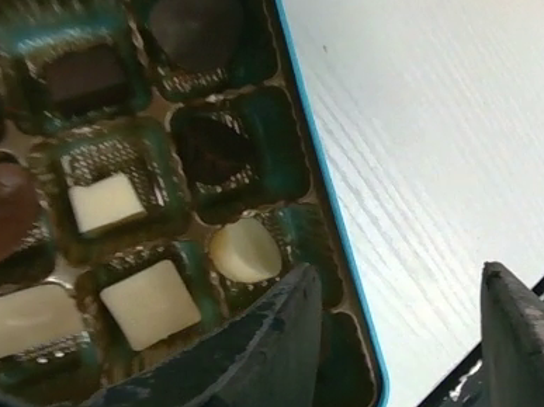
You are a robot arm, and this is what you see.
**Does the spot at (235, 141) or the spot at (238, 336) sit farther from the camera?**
The spot at (235, 141) is farther.

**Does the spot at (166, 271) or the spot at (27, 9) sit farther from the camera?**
The spot at (166, 271) is farther.

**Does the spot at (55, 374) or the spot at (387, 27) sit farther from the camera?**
The spot at (387, 27) is farther.

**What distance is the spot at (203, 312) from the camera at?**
Maybe 9.5 inches.

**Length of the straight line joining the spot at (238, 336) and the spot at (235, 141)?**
About 5.5 inches, straight-line.

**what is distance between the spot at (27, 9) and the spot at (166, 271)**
approx 3.9 inches

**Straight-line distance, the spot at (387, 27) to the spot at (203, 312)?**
I get 5.8 inches.

